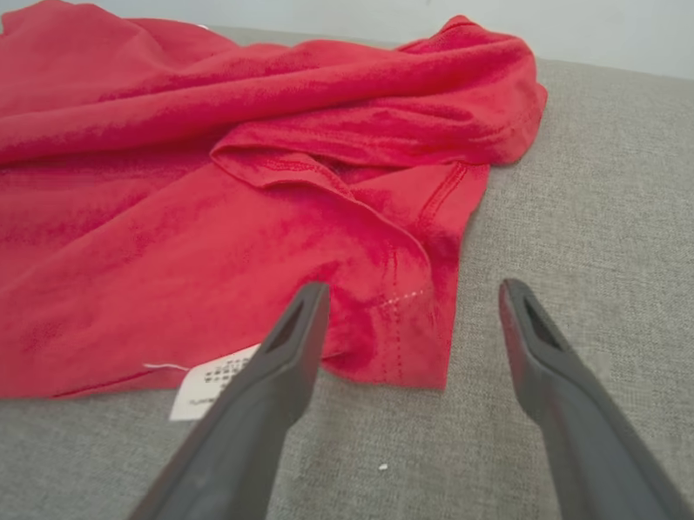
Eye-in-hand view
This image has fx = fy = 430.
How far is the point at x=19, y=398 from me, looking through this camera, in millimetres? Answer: 157 millimetres
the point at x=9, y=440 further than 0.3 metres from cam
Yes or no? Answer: No
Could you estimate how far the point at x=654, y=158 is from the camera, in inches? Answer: 7.9 inches
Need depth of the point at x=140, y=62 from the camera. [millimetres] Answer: 230 millimetres
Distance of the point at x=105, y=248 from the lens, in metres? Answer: 0.175 metres
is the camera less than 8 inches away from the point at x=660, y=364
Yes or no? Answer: Yes
